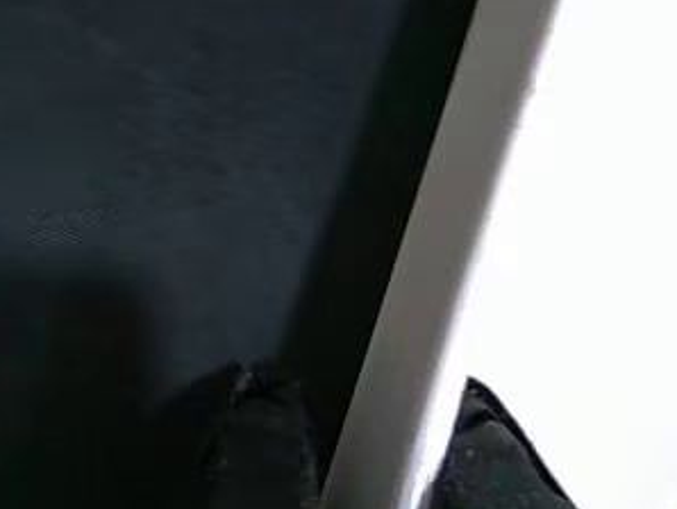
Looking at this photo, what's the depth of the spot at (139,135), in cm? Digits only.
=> 10.7
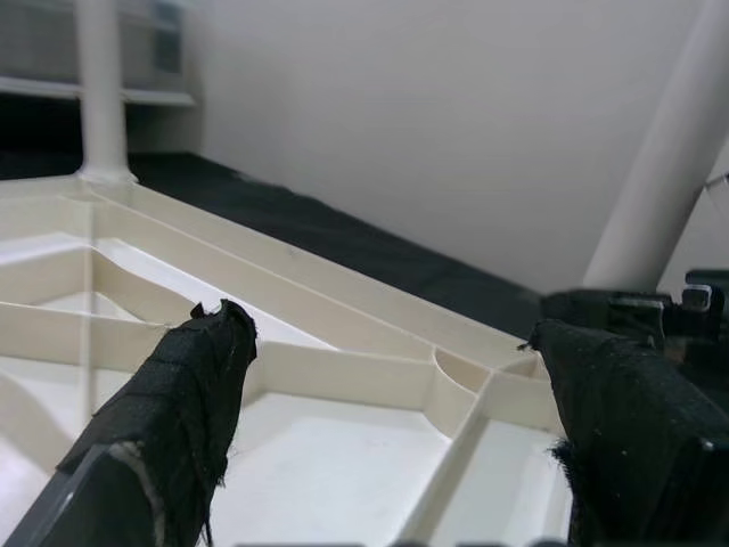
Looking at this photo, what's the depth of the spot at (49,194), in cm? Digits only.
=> 41.7
